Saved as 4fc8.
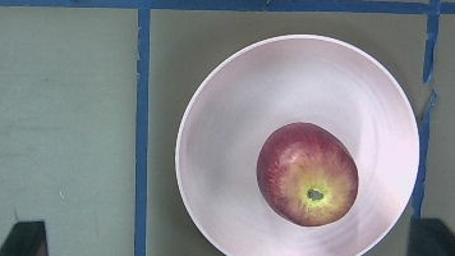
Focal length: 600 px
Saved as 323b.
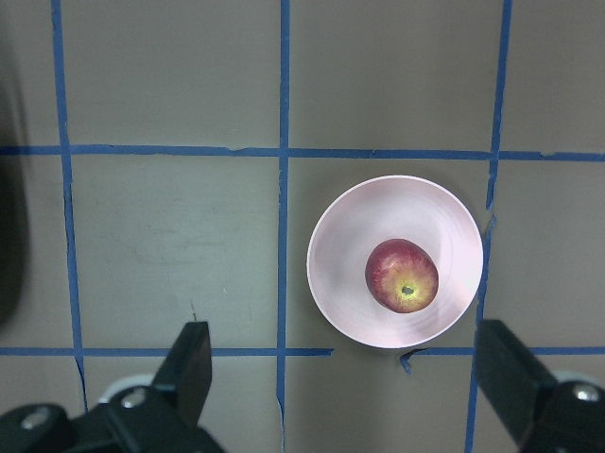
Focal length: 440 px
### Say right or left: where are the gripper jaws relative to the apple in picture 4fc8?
left

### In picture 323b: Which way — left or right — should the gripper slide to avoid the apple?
left

